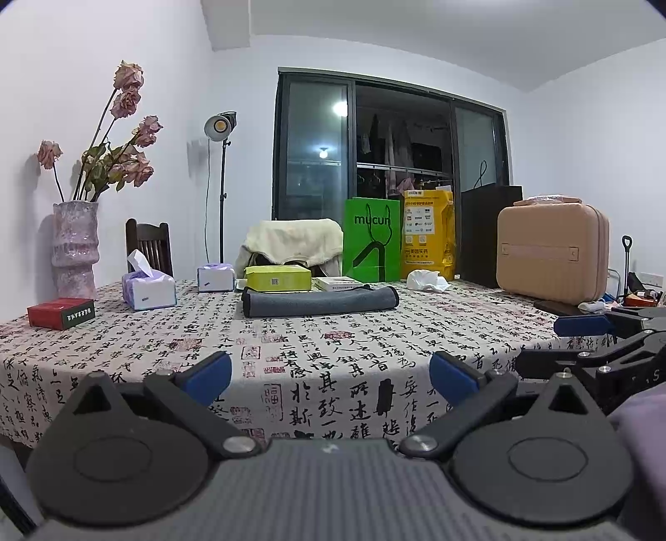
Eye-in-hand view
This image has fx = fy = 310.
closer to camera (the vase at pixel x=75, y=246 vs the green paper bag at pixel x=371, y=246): the vase
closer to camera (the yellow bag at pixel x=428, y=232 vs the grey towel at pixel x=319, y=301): the grey towel
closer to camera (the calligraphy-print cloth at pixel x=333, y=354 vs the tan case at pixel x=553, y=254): the calligraphy-print cloth
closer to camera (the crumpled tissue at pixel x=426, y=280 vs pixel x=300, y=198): the crumpled tissue at pixel x=426, y=280
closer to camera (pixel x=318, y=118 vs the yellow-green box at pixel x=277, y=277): the yellow-green box at pixel x=277, y=277
